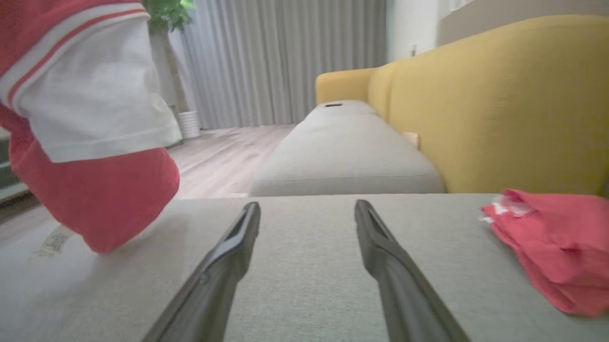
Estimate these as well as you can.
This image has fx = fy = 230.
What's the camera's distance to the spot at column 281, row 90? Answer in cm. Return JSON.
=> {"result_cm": 370.4}
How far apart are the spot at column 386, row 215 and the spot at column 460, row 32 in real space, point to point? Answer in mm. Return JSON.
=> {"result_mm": 1410}
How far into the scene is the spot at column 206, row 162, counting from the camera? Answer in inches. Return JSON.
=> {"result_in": 86.4}
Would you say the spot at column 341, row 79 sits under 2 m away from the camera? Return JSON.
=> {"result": false}
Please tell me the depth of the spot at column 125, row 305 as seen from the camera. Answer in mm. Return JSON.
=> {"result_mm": 243}
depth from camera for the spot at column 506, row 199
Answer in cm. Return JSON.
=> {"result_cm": 29.0}
